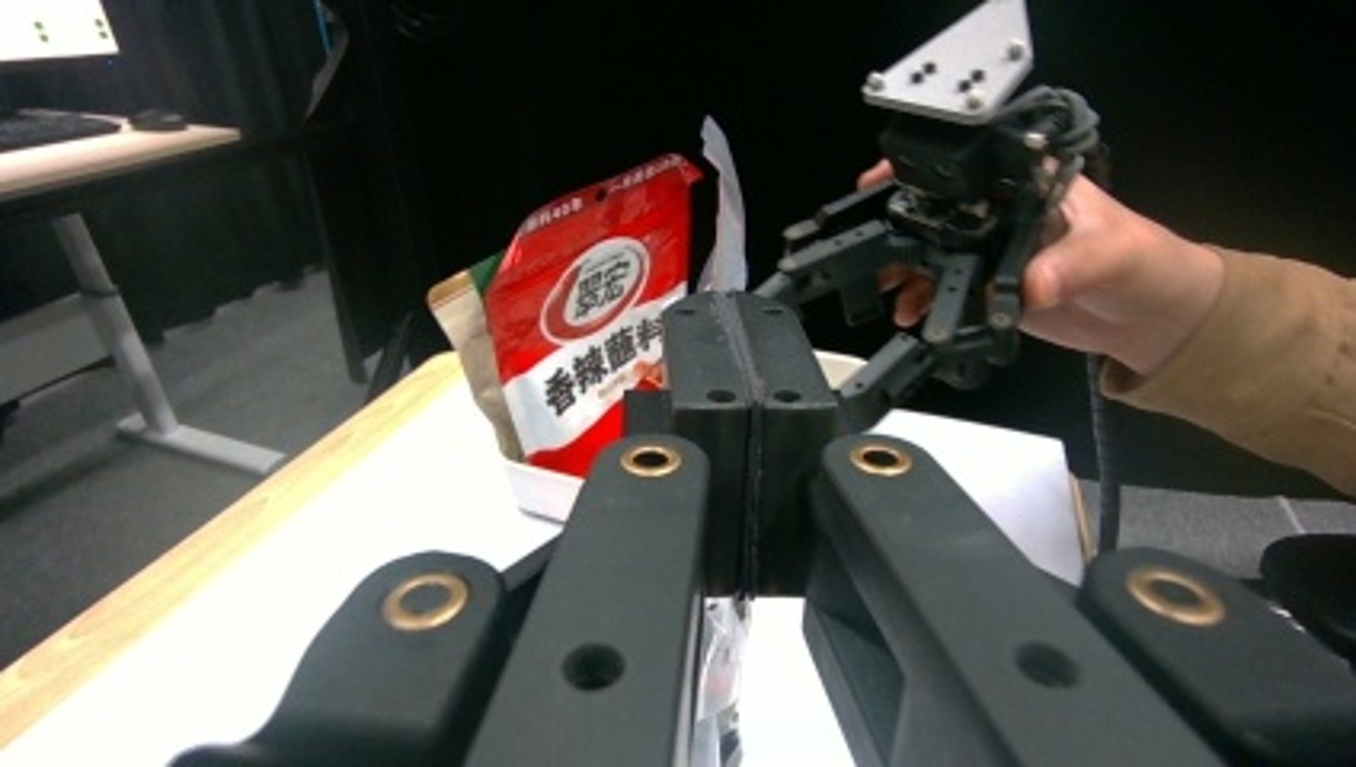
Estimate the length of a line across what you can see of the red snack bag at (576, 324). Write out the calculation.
Physical span ≈ 18.2 cm
Edge pixels: (534, 461), (623, 174)
Apparent span = √((623 - 534)² + (461 - 174)²) = 300 px
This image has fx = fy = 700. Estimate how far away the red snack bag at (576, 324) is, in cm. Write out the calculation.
Distance from the camera = focal length · physical span / apparent span = 700 · 18.2 / 300 = 42.5 cm
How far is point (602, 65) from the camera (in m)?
1.109
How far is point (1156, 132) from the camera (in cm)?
84.1
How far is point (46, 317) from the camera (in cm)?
143.8
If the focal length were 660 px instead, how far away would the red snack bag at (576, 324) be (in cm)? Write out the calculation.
Distance from the camera = focal length · physical span / apparent span = 660 · 18.2 / 300 = 40.0 cm
